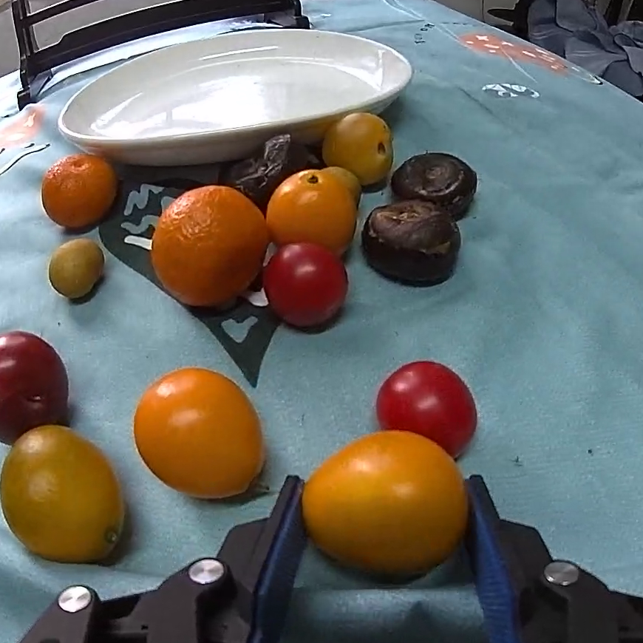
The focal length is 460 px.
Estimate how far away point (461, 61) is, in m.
0.359
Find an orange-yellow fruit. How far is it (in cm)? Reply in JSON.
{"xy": [211, 236], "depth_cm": 14.5}
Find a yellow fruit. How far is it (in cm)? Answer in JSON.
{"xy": [383, 507], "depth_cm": 9.9}
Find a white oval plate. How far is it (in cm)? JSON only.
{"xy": [207, 100], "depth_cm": 28.2}
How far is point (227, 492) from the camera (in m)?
0.116
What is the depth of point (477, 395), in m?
0.153
